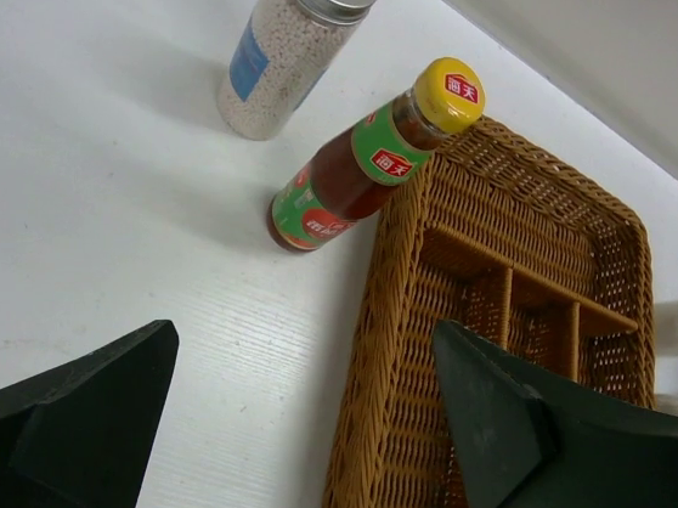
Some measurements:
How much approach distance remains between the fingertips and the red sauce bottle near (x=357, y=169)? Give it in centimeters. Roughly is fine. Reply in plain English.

I'd say 13 centimetres.

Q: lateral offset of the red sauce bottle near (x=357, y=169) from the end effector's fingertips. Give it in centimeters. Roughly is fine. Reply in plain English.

Maybe 3 centimetres to the right.

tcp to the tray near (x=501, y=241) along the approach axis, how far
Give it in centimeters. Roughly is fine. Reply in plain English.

24 centimetres forward.

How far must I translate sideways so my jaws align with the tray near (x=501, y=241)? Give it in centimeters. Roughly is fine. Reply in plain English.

It's 19 centimetres to the right.

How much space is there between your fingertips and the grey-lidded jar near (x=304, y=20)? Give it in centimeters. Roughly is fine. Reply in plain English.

20 centimetres away.

